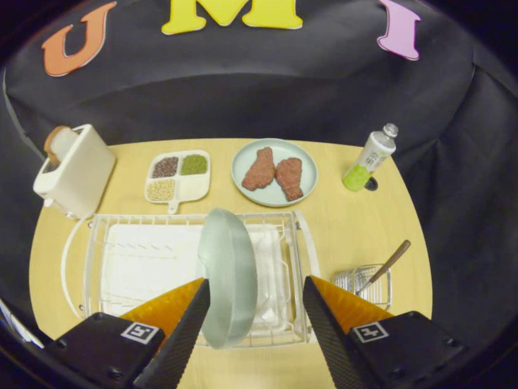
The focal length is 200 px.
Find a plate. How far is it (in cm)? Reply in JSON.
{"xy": [269, 197], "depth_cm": 45.5}
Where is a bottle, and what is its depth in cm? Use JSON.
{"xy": [379, 148], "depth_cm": 33.7}
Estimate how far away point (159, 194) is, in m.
0.435
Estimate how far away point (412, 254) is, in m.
0.397
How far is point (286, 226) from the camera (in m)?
0.398
